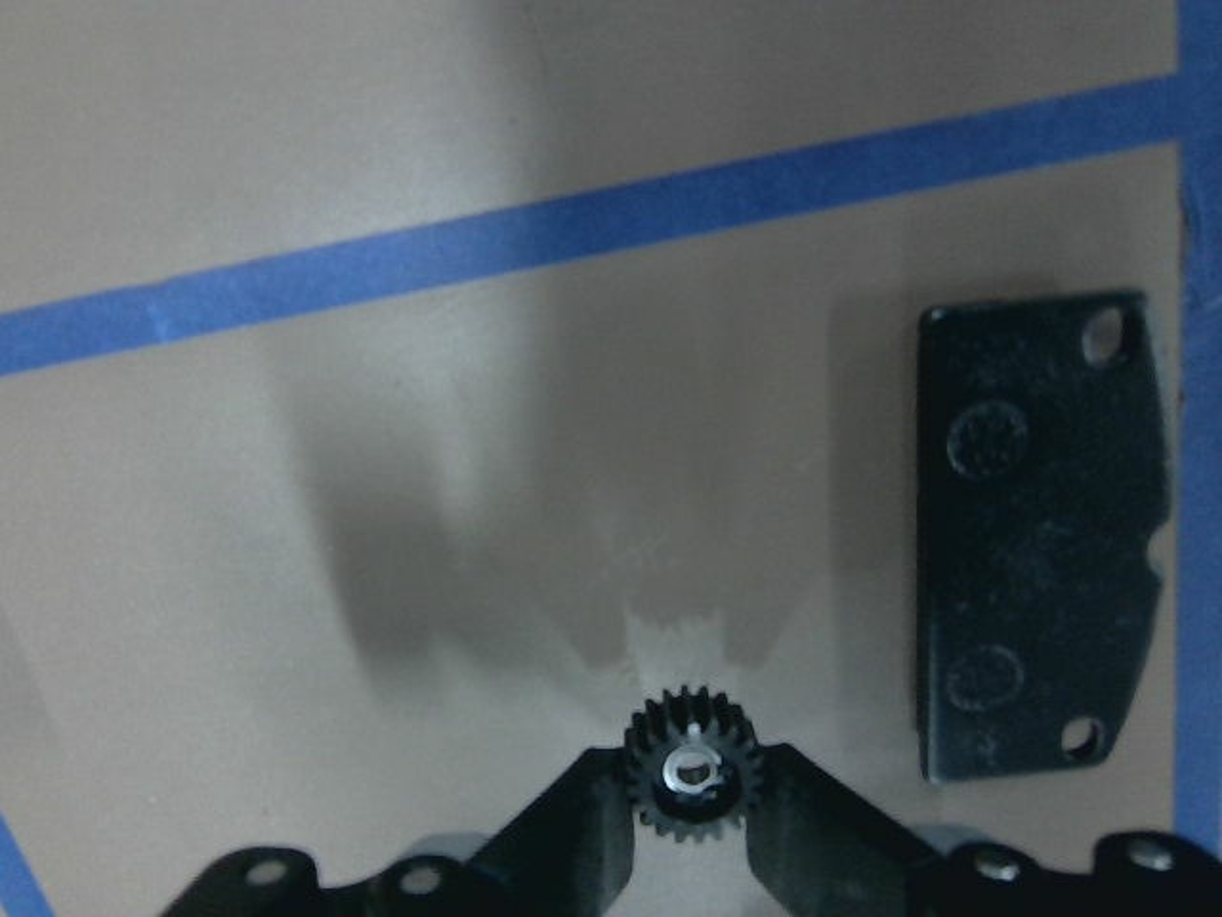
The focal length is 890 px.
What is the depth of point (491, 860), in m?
0.109
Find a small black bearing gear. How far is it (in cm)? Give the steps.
Location: (690, 746)
Edge pixels: (693, 694), (693, 835)
Size in the image = 835 - 694 = 141 px
Actual size ≈ 2.1 cm
Depth = focal length * actual size / size in the image = 890 * 2.1 / 141 = 13.3 cm
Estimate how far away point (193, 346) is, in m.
0.147
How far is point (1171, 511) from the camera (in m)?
0.150
